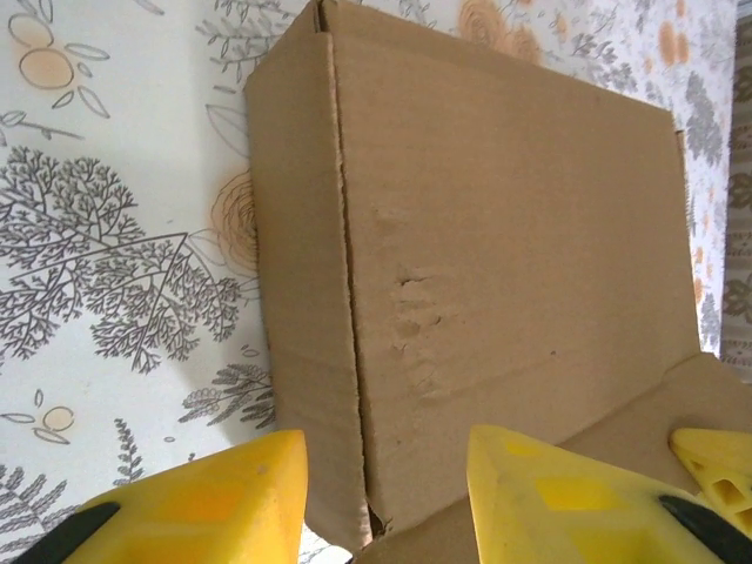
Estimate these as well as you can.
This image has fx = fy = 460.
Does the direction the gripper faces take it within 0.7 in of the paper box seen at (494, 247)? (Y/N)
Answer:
N
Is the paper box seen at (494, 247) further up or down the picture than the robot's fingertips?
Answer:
up
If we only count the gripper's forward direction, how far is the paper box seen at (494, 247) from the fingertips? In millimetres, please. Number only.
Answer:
90
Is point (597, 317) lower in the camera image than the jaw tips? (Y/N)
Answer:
N
